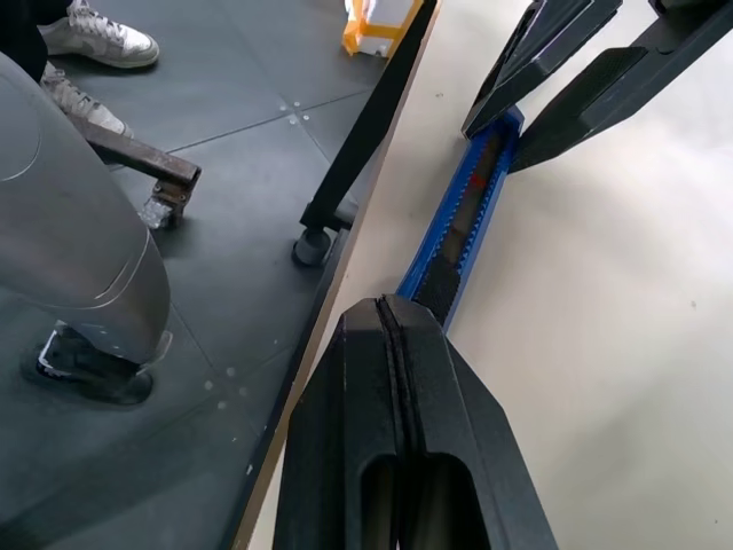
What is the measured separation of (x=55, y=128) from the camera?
236mm

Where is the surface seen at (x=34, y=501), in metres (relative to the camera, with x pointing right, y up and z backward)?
(-0.456, -0.322, -0.633)

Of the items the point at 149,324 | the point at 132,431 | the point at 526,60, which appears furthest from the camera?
the point at 132,431

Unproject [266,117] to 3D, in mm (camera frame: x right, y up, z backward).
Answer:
(-213, 358, -1040)

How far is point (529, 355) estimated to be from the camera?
0.424ft

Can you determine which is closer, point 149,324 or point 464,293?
point 464,293

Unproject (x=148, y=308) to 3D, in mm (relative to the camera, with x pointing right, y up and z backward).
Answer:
(-175, -30, -376)

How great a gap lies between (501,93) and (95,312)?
31.4 centimetres

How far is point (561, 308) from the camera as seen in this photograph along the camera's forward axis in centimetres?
14.0

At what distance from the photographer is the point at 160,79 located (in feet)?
3.194

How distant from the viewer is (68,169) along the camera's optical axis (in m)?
0.243

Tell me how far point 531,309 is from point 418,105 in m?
0.076

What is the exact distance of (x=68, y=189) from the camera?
24.6 cm

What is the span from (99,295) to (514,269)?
0.927ft

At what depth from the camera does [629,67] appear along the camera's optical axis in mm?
127

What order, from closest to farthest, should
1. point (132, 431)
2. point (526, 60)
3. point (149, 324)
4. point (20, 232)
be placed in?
point (526, 60), point (20, 232), point (149, 324), point (132, 431)

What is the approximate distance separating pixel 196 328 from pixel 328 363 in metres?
0.792

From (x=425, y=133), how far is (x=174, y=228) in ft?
2.668

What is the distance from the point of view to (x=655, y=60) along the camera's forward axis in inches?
4.95

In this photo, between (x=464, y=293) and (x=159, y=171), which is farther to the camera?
(x=159, y=171)

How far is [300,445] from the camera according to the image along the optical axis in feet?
0.204

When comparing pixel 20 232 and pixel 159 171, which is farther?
pixel 159 171

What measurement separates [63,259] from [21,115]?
0.086 meters
